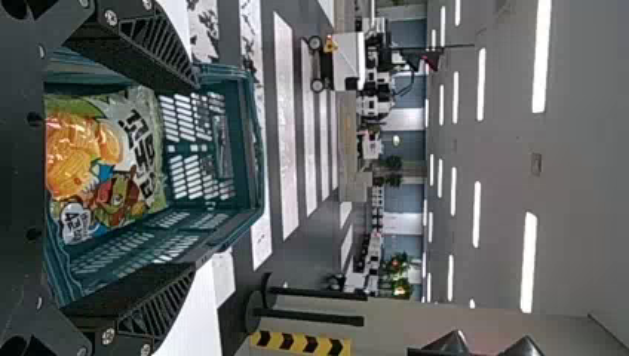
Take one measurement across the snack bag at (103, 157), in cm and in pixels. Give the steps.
Actual size ≈ 14.5 cm
Edge pixels: (100, 97), (108, 232)
Size in pixels = √((108 - 100)² + (232 - 97)²) = 135 px
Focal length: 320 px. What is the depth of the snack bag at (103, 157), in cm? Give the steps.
Distance = focal length · actual size / size in pixels = 320 · 14.5 / 135 = 34.4 cm
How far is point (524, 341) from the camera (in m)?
1.673
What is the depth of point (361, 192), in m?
6.818
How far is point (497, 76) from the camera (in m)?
4.918
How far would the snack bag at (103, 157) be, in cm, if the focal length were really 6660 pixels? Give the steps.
Distance = focal length · actual size / size in pixels = 6660 · 14.5 / 135 = 715.3 cm
